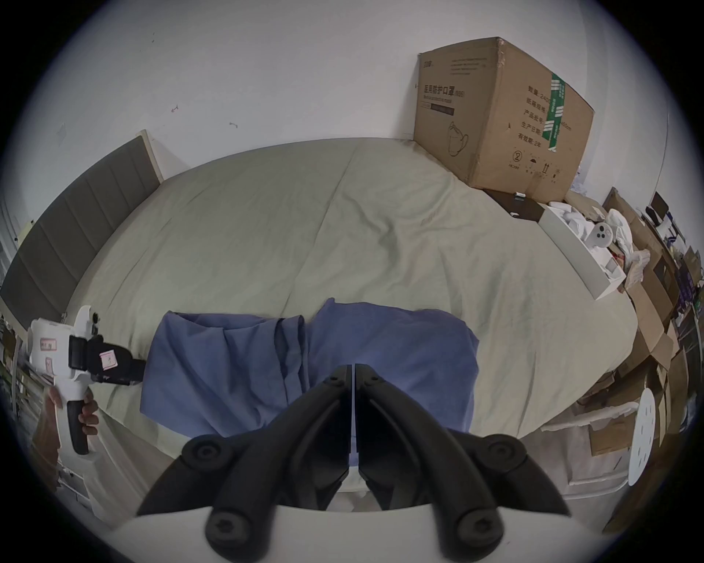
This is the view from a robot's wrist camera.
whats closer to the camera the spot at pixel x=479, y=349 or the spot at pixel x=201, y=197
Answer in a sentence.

Checking the spot at pixel x=479, y=349 against the spot at pixel x=201, y=197, the one with less depth is the spot at pixel x=479, y=349.

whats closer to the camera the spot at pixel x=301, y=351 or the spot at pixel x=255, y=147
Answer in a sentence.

Checking the spot at pixel x=301, y=351 against the spot at pixel x=255, y=147, the one with less depth is the spot at pixel x=301, y=351.

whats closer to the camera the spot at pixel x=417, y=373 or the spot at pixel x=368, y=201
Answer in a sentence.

Checking the spot at pixel x=417, y=373 against the spot at pixel x=368, y=201, the one with less depth is the spot at pixel x=417, y=373.

